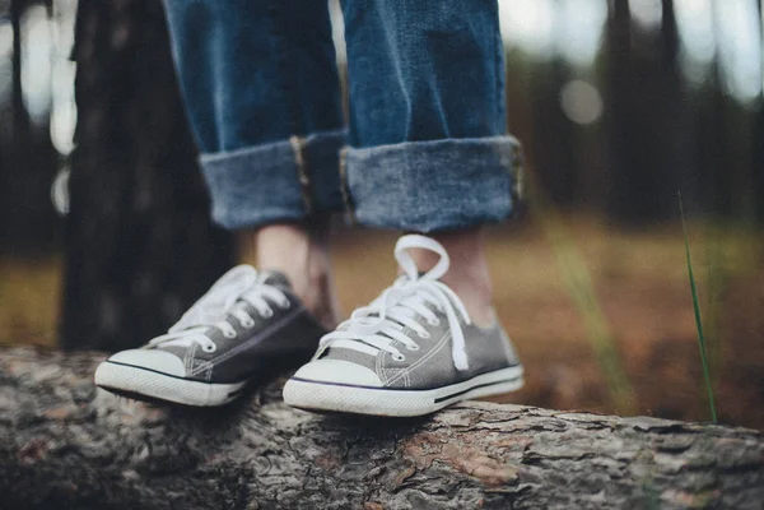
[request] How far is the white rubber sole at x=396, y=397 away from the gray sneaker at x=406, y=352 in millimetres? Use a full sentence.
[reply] The gray sneaker at x=406, y=352 lies at a distance from the white rubber sole at x=396, y=397 of about 50mm.
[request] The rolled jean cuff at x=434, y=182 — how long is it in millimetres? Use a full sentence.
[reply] The length of the rolled jean cuff at x=434, y=182 is about 171mm.
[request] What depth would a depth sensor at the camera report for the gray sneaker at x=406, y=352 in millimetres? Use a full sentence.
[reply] The depth of the gray sneaker at x=406, y=352 is 790mm.
